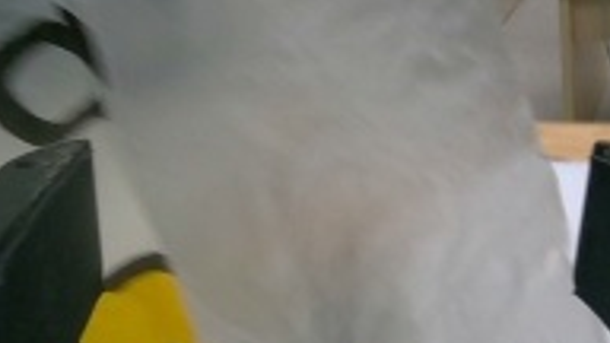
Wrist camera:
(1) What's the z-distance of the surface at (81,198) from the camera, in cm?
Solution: 10.5 centimetres
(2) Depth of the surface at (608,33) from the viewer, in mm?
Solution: 1545 millimetres
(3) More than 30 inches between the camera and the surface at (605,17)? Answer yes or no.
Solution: yes
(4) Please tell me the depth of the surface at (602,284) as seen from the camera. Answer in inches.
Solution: 3.7 inches
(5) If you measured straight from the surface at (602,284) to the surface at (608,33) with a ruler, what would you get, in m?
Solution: 1.618 metres
